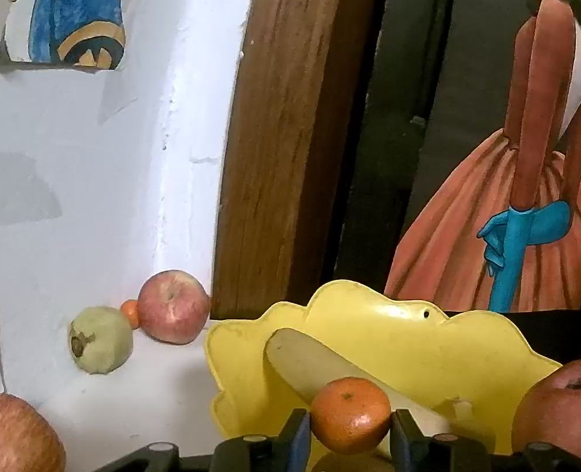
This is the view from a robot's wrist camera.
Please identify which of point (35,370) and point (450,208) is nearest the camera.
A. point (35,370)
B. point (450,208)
A. point (35,370)

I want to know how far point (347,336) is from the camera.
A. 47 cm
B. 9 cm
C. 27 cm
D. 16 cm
C. 27 cm

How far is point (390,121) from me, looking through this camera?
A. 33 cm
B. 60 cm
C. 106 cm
B. 60 cm

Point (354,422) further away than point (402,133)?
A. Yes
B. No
B. No

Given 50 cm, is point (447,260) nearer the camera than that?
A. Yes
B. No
B. No

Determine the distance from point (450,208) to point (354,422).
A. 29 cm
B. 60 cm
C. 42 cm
B. 60 cm

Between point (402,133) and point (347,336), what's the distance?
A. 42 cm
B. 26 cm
A. 42 cm

